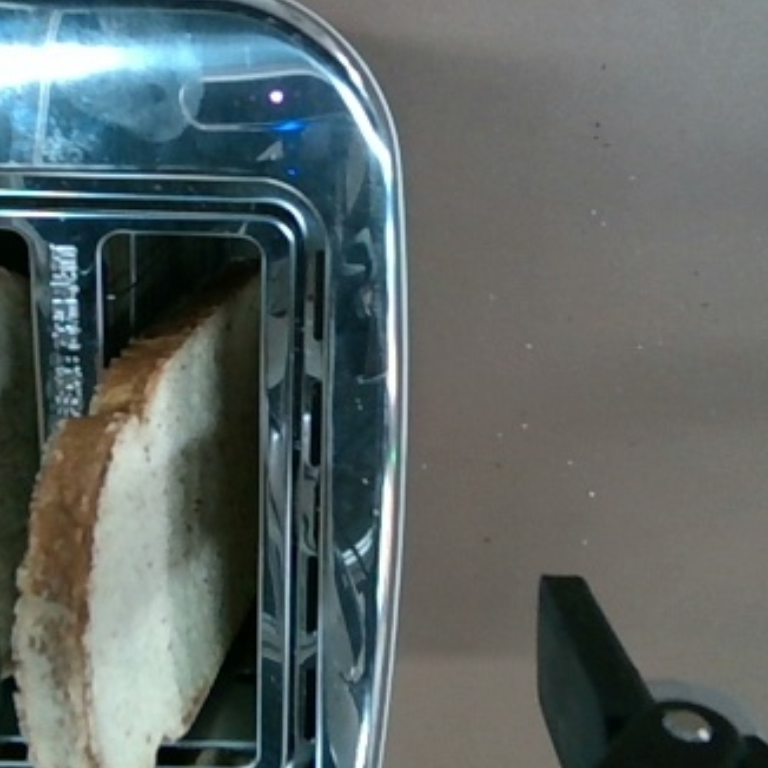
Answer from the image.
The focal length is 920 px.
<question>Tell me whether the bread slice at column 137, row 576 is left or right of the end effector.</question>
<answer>Left</answer>
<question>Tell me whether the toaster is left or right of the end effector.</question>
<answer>Left</answer>
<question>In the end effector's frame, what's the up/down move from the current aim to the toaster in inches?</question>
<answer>3.4 inches up</answer>
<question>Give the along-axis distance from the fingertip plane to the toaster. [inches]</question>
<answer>Roughly 1.4 inches</answer>
